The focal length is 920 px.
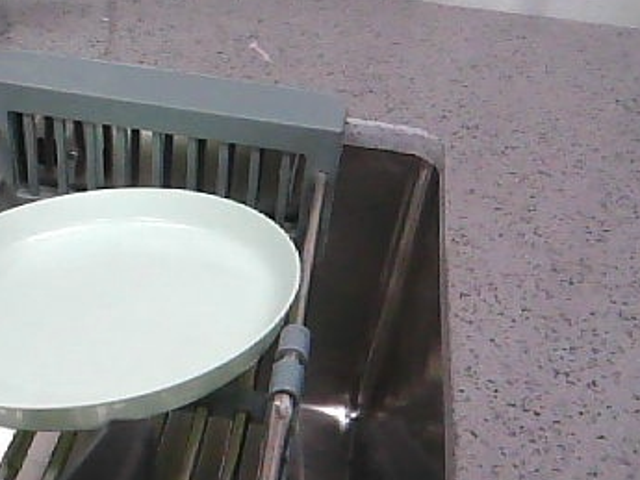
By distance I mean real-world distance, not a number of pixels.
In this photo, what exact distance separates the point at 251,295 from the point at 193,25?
0.701 feet

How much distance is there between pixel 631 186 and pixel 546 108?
7.9cm

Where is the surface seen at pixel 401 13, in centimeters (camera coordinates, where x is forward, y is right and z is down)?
(60.1, 5.2, -14.6)

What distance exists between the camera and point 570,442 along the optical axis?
0.313 m

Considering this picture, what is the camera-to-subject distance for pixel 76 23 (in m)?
0.542

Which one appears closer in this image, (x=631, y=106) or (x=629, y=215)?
(x=629, y=215)

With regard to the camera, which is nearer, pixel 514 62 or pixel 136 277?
pixel 136 277

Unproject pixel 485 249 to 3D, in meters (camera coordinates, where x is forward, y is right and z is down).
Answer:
(0.399, 0.070, 0.004)

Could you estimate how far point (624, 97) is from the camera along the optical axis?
0.534m

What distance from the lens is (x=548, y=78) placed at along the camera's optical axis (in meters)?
0.544

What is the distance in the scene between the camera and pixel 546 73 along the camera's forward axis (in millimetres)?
551

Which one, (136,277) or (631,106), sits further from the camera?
(631,106)

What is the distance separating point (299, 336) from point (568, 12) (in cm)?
36.9

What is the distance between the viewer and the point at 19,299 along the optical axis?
0.424 m

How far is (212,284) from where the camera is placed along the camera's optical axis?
16.96 inches

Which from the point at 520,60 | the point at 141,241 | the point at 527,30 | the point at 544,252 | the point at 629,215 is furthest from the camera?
the point at 527,30

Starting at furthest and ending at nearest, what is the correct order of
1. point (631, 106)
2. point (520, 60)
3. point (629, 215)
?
point (520, 60)
point (631, 106)
point (629, 215)

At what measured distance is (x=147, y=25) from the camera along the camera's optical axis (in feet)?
1.805

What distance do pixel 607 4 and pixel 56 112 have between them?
1.190ft

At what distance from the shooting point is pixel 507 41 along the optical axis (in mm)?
582

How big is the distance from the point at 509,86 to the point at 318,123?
0.417 feet

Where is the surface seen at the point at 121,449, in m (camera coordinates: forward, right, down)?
(0.102, -0.022, 0.024)

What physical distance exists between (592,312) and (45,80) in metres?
0.294
